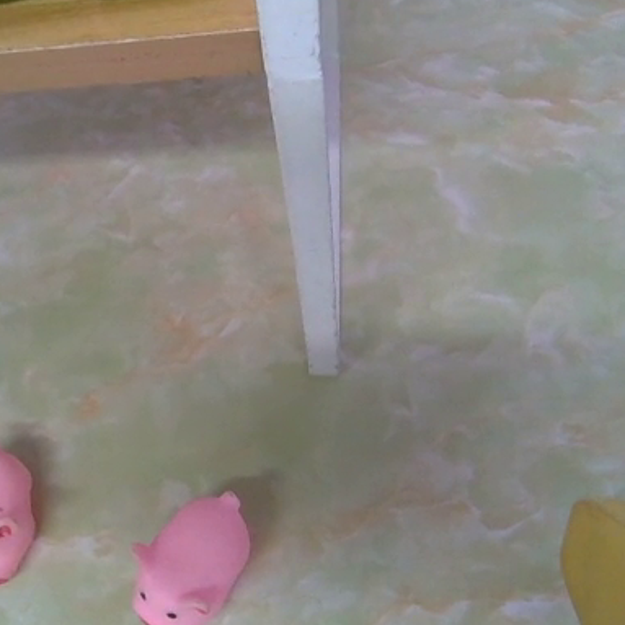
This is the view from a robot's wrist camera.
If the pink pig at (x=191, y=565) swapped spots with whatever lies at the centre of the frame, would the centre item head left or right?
Left.
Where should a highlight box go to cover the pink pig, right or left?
Left.
